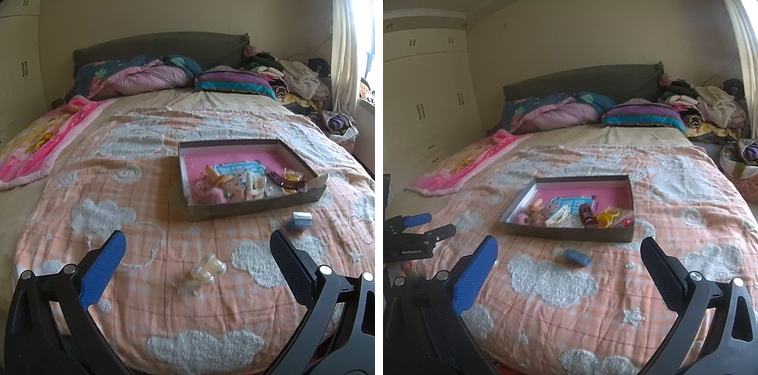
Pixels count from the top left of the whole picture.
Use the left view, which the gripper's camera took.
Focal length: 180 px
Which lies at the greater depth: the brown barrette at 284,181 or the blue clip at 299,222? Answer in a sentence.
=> That would be the brown barrette.
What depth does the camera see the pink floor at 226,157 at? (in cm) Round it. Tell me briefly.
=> Looks like 45 centimetres.
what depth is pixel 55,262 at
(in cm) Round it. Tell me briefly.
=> Approximately 23 centimetres.
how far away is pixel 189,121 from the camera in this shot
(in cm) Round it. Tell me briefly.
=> Around 64 centimetres.
